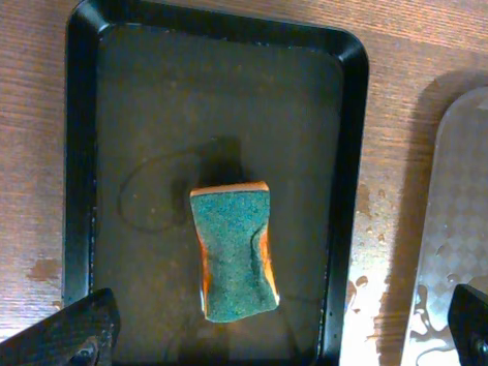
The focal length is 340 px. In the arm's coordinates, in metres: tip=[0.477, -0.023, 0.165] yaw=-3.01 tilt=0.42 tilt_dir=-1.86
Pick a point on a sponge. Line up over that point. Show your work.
Sponge: at (231, 206)
Spot straight below the gripper: (248, 222)
Offset right in the picture ≈ -0.012 m
Offset up in the picture ≈ 0.012 m
Picture right, in the arm's axes = (cos(yaw), sin(yaw)) = (cos(-3.01), sin(-3.01)) = (-0.991, -0.131)
Picture up, in the arm's axes = (-sin(yaw), cos(yaw)) = (0.131, -0.991)
Move = offset right × picture right + offset up × picture up = -0.012 × (-0.991, -0.131) + 0.012 × (0.131, -0.991) = (0.013, -0.010) m
Target = tip + move = (0.477, -0.023) + (0.013, -0.010) = (0.490, -0.033) m
Length of the move = √(0.013² + (-0.010)²) = 0.016 m
Already lined up (within 0.02 m)? 0.016 < 0.02, so yes
